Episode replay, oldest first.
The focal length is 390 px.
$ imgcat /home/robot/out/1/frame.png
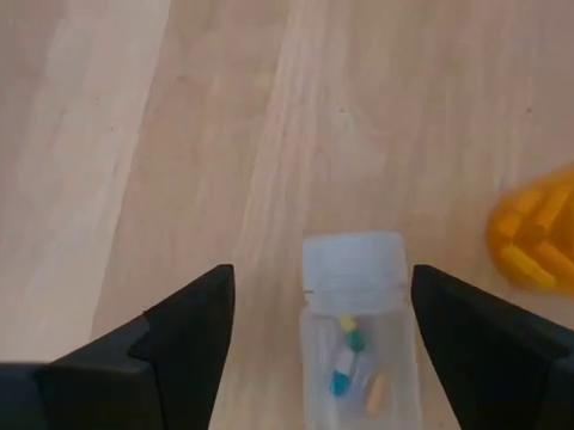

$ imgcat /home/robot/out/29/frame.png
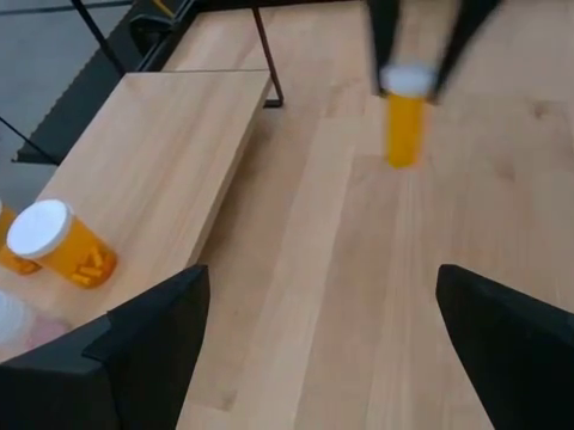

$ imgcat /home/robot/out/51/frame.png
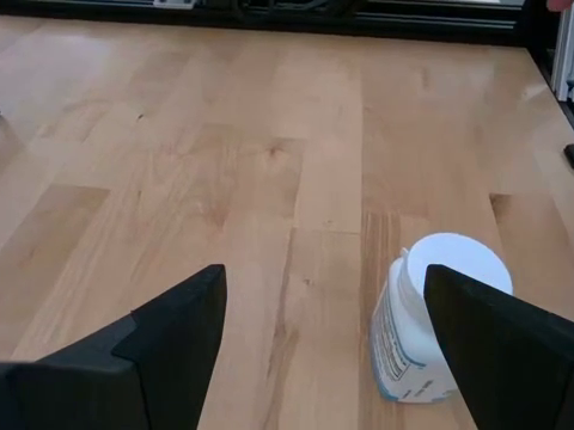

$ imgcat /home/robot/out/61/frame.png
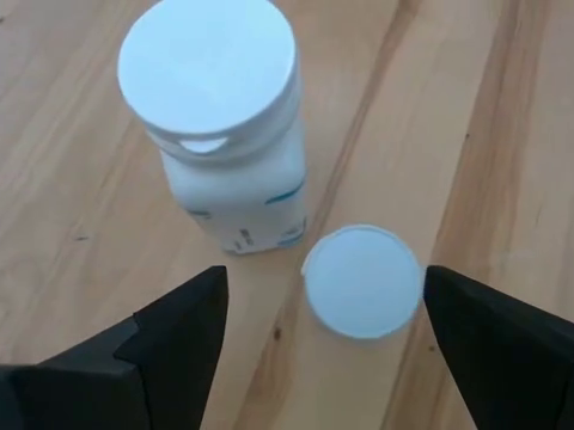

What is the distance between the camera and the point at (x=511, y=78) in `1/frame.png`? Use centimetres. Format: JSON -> {"estimate_cm": 13.6}
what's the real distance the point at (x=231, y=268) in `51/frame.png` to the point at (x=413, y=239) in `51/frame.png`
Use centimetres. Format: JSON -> {"estimate_cm": 12.2}
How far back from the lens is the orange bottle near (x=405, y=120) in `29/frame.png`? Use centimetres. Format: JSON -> {"estimate_cm": 22.2}
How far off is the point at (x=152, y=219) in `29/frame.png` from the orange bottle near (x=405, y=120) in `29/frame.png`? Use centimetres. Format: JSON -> {"estimate_cm": 22.3}
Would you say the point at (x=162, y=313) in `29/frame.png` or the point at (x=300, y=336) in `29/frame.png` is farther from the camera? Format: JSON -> {"estimate": "point at (x=300, y=336) in `29/frame.png`"}
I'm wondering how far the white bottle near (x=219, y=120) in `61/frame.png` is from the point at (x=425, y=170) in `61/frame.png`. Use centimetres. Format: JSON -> {"estimate_cm": 10.9}
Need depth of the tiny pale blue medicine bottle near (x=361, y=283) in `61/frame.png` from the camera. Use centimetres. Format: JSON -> {"estimate_cm": 8.7}
